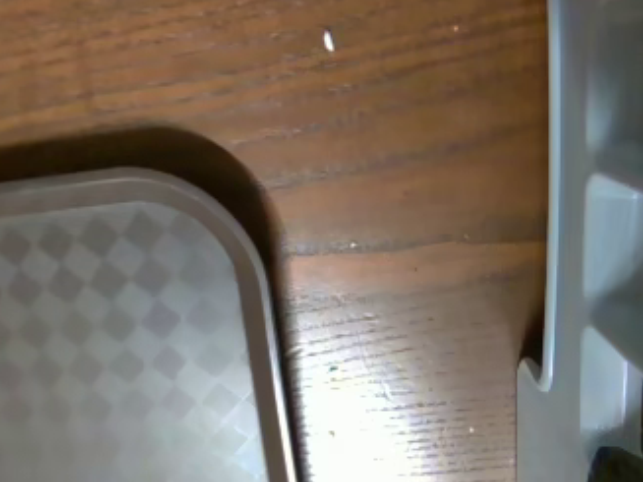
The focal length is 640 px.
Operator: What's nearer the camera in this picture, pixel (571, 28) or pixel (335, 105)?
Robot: Pixel (571, 28), I think.
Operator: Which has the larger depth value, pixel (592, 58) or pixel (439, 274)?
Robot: Pixel (439, 274), by depth.
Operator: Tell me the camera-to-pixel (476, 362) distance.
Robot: Maybe 24.2 cm.
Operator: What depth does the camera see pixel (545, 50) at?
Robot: Pixel (545, 50) sits about 21.3 cm away.
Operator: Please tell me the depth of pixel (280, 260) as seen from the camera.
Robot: Looks like 23.6 cm.
